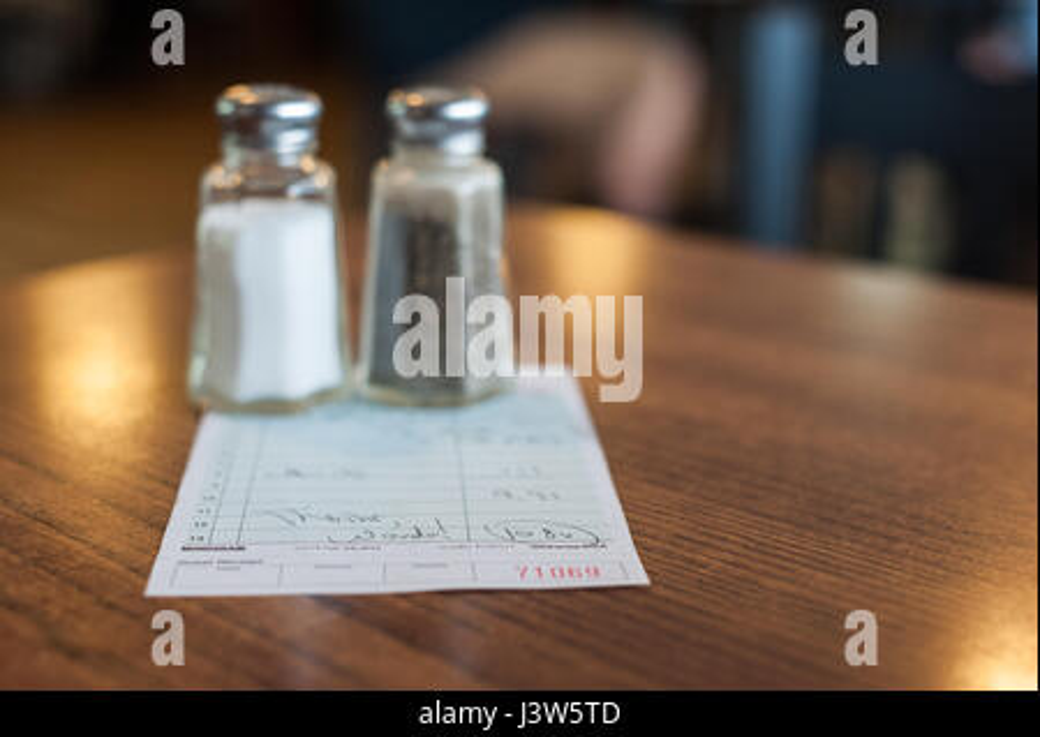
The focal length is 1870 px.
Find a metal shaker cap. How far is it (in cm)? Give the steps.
Position in the image: (269, 116)
Endpoints: (218, 112), (317, 123)
Apparent size = sqrt((317 - 218)^2 + (123 - 112)^2) = 100 px
True size ≈ 2.7 cm
Depth = focal length * true size / apparent size = 1870 * 2.7 / 100 = 50.5 cm
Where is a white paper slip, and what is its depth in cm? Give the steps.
Position in the image: (400, 502)
Endpoints: (169, 520), (613, 488)
Apparent size = sqrt((613 - 169)^2 + (520 - 488)^2) = 445 px
True size ≈ 11.3 cm
Depth = focal length * true size / apparent size = 1870 * 11.3 / 445 = 47.5 cm
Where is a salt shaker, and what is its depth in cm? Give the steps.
Position in the image: (269, 262)
Endpoints: (266, 410), (269, 86)
Apparent size = sqrt((269 - 266)^2 + (410 - 86)^2) = 324 px
True size ≈ 9.0 cm
Depth = focal length * true size / apparent size = 1870 * 9.0 / 324 = 51.9 cm
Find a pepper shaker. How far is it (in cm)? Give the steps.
Position in the image: (433, 252)
Endpoints: (428, 403), (440, 88)
Apparent size = sqrt((440 - 428)^2 + (403 - 88)^2) = 315 px
True size ≈ 8.8 cm
Depth = focal length * true size / apparent size = 1870 * 8.8 / 315 = 52.2 cm
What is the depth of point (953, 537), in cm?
46.3
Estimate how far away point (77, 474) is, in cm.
48.5
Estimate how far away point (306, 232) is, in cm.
51.8
